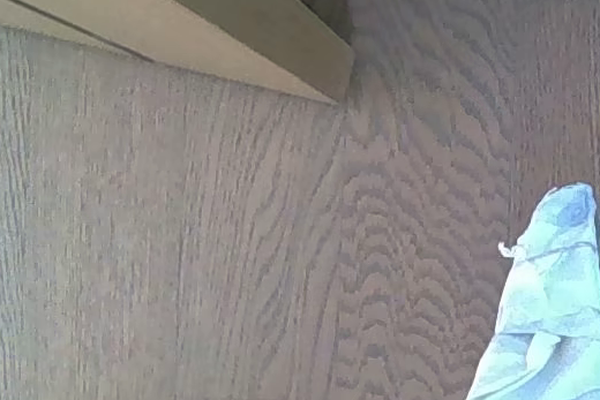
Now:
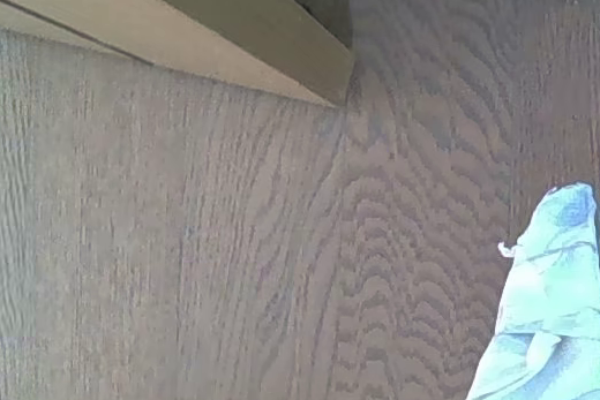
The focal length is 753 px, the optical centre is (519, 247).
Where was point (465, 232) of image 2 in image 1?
[465, 228]
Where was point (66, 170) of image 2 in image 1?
[66, 166]
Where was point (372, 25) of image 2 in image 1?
[372, 22]
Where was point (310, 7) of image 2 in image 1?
[311, 4]
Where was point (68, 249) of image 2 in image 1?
[68, 246]
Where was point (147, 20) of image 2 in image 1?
[147, 14]
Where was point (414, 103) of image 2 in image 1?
[415, 99]
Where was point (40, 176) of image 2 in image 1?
[40, 173]
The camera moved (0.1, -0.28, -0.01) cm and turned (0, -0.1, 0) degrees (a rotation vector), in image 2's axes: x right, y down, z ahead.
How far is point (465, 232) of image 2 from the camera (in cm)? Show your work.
Match in image 1: (465, 228)
Lens distortion: small
Without the rotation = (465, 228) rotated by (0, 0.1, 0) degrees = (466, 228)
Parallax in y = 228 − 232 = -4 px, too small to triangulate
Depth by eye ≈ 59.3 cm
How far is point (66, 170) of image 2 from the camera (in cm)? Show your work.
Match in image 1: (66, 166)
Lens distortion: small
Without the rotation = (66, 166) rotated by (0, 0.1, 0) degrees = (68, 166)
Parallax in y = 166 − 170 = -4 px, too small to triangulate
Depth by eye ≈ 59.3 cm
